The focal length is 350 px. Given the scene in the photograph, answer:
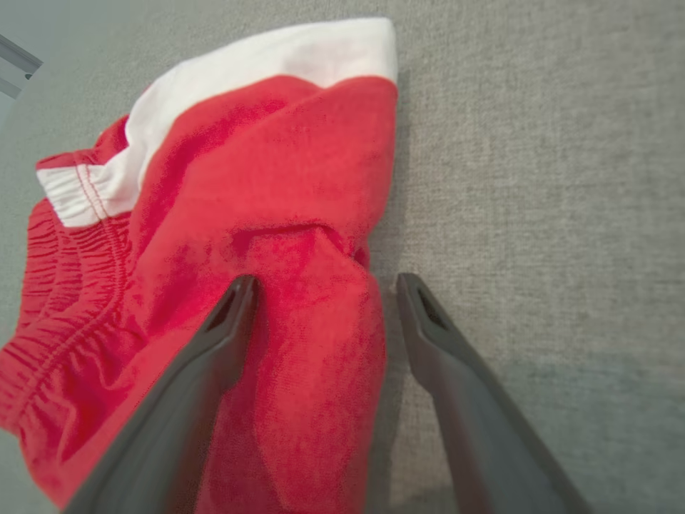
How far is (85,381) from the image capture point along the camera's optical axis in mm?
116

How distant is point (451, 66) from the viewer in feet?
0.416

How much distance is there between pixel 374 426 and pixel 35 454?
0.112 m

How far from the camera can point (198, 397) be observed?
6.8cm

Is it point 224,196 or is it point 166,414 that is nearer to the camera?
point 166,414

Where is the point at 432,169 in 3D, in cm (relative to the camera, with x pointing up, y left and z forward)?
(2.9, -2.9, 11.8)

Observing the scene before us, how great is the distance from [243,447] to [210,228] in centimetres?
6.4

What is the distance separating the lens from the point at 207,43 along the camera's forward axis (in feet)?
0.680

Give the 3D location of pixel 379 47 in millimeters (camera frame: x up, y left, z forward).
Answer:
(63, -11, 106)

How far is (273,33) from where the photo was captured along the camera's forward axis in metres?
0.110

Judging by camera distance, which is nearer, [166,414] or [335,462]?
[166,414]

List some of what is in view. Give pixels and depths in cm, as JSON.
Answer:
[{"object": "garment", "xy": [256, 185], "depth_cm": 10.3}]

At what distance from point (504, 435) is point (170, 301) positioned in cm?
10.0

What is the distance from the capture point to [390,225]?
0.388 ft

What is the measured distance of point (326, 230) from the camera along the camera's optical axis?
4.09 inches

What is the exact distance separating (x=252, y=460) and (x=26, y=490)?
0.182 m

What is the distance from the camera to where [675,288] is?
8.6 cm

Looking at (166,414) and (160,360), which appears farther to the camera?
(160,360)
